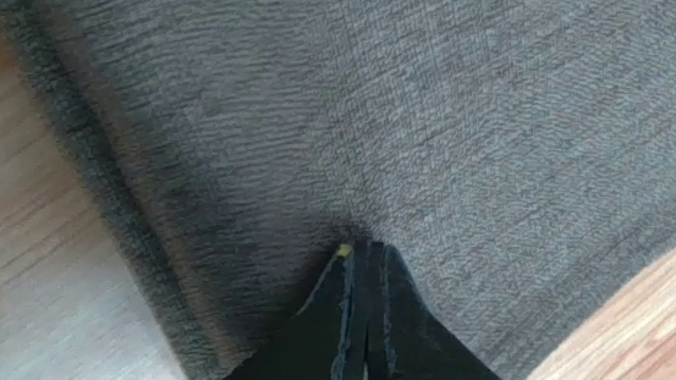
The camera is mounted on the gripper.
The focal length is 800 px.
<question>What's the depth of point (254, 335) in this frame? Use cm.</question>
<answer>14.8</answer>
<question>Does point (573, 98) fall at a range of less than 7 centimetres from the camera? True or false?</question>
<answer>False</answer>
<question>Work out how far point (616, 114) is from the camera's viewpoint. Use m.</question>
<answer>0.173</answer>
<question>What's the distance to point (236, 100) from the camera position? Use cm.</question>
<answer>12.3</answer>
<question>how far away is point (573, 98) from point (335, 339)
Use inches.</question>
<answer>3.5</answer>
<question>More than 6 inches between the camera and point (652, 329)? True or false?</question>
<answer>True</answer>
